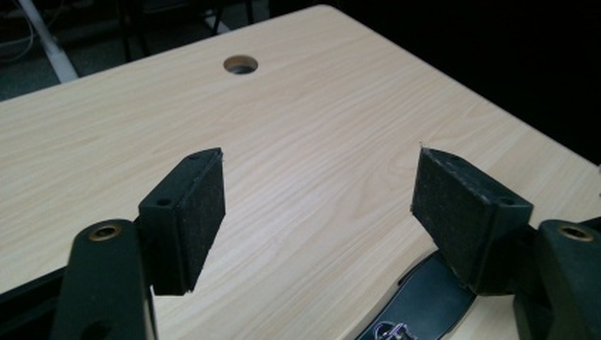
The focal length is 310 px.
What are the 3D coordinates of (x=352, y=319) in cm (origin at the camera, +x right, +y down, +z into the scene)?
(4.1, 12.0, 24.5)

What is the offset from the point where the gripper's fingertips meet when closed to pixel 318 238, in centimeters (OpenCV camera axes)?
(0.7, 6.2, 17.4)

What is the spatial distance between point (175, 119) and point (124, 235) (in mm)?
325

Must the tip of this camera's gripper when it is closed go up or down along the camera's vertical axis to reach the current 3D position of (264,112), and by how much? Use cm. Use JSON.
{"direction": "up", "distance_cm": 7.4}

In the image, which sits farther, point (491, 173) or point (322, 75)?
point (322, 75)

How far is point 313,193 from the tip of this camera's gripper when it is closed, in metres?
0.206

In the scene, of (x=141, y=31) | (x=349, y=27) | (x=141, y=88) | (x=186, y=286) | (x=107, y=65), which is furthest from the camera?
(x=107, y=65)

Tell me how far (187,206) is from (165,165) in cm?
27.2

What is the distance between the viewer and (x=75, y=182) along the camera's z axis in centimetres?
29.8

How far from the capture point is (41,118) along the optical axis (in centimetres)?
34.4

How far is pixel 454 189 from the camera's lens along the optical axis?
8.5cm

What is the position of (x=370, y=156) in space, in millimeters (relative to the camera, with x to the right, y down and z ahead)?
(81, -16, 355)

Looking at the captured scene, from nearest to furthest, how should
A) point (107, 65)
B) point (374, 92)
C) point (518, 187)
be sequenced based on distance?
1. point (518, 187)
2. point (374, 92)
3. point (107, 65)

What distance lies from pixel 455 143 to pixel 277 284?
0.915 feet

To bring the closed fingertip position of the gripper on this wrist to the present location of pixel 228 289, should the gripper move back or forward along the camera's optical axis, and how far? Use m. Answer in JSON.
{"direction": "forward", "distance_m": 0.139}

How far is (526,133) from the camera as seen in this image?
410mm

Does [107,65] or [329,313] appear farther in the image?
[107,65]

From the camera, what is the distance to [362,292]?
0.260m

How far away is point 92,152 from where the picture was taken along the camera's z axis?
0.322 meters

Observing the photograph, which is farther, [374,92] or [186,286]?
[374,92]

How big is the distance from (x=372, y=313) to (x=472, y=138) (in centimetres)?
26.8

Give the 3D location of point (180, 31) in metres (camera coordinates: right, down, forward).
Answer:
(-0.612, -0.707, 1.563)

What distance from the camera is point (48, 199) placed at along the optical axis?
0.285 meters

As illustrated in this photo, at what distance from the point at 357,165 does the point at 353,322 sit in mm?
164

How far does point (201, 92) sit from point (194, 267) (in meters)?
0.356

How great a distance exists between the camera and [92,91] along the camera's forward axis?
14.90 inches

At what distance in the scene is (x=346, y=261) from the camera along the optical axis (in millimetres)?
275
